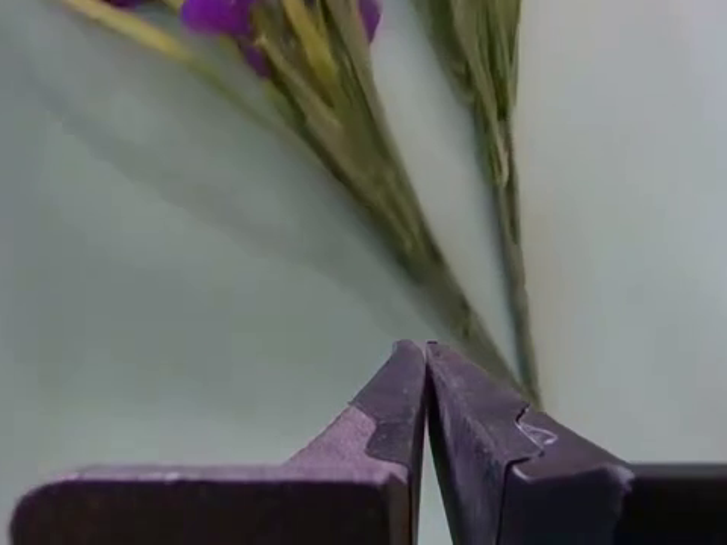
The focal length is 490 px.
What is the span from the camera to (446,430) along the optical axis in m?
0.083

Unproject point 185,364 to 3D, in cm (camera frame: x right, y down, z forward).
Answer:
(-6.2, 3.2, 17.3)

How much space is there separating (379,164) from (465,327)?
0.070m

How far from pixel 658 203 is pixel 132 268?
21.0cm

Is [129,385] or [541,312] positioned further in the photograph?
[541,312]

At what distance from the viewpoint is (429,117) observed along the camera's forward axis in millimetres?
188

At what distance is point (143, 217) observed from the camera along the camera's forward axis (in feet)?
0.564

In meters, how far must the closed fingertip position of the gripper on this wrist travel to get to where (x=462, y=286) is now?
0.085

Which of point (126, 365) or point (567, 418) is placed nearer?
point (126, 365)

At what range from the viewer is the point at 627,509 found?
0.113 ft

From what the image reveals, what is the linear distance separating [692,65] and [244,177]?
198 millimetres

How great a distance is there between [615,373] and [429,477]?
3.50 inches

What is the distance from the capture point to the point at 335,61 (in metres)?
0.171

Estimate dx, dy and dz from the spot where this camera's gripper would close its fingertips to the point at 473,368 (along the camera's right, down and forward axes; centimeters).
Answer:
(0.6, -0.3, -2.0)

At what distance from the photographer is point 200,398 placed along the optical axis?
174mm

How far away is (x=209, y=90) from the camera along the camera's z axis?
6.91 inches

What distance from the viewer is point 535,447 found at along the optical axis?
0.060 meters

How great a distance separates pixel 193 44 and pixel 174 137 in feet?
0.109

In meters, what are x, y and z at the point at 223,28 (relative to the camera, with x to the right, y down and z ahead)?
(-0.046, -0.080, 0.162)

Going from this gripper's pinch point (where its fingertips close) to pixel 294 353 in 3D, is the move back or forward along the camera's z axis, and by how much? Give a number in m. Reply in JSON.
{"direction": "forward", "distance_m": 0.070}

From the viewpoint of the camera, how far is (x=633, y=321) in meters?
0.201

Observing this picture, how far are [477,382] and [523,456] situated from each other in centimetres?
2.5

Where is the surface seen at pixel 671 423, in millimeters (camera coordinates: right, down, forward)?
(132, 65, 203)

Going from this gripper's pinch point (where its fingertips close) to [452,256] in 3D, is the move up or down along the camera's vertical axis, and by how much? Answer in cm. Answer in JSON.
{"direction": "up", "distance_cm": 2.6}
